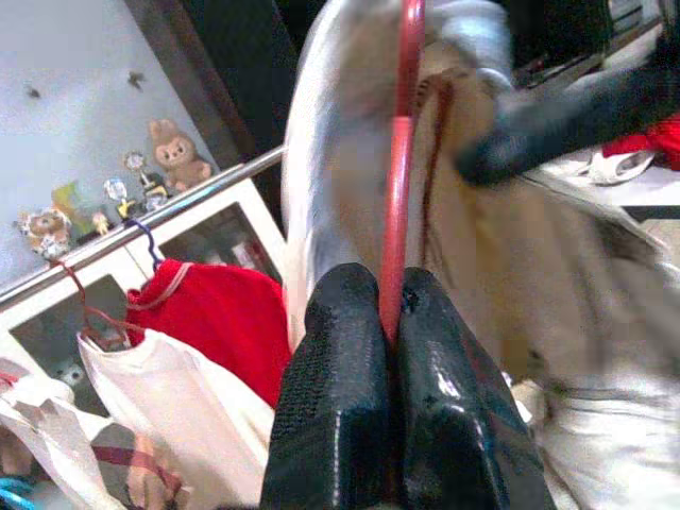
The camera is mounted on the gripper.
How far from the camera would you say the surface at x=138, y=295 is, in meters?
~0.632 m.
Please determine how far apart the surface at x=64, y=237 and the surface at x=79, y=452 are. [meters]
~0.867 m.
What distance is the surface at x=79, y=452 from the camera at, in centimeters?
~52.3 cm.
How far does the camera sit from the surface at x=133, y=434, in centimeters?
~51.2 cm.
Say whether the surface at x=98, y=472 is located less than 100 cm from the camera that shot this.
Yes.
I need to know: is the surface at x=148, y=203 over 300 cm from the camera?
No.
